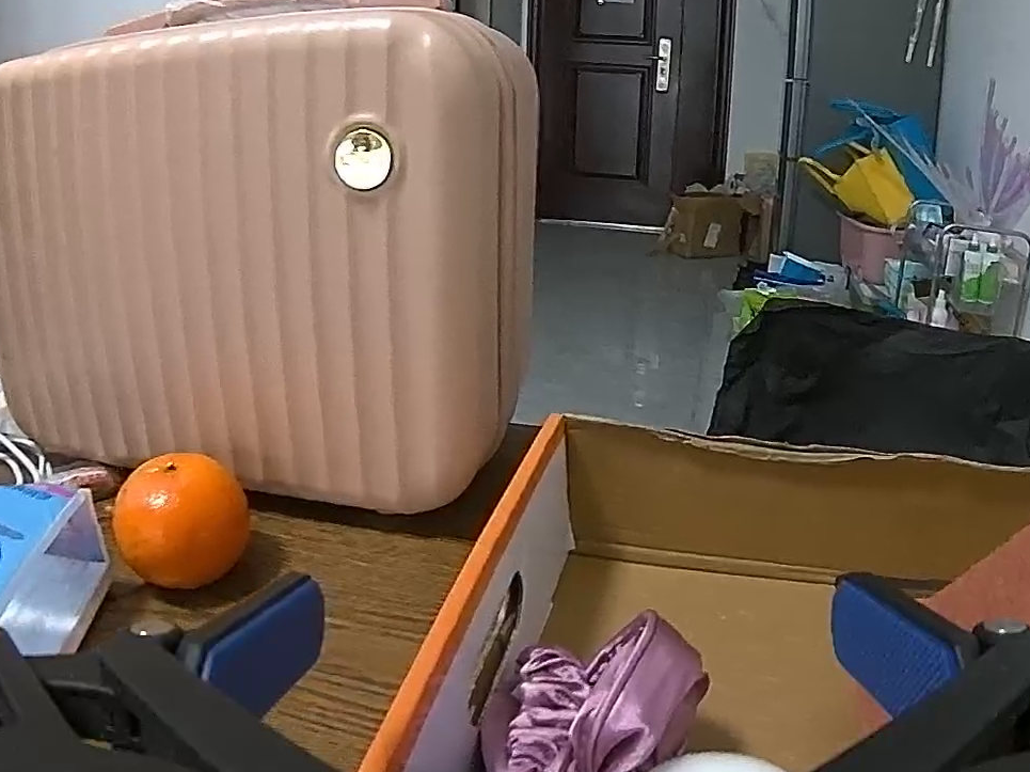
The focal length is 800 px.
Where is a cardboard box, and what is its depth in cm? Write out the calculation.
Location: (706, 221)
Opposite edges: (665, 225), (742, 225)
Apparent size = 742 - 665 = 77 px
Actual size ≈ 39.8 cm
Depth = focal length * actual size / apparent size = 800 * 39.8 / 77 = 413.5 cm
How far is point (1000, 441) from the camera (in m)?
1.01
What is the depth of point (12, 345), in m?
0.36
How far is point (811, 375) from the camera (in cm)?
111.2
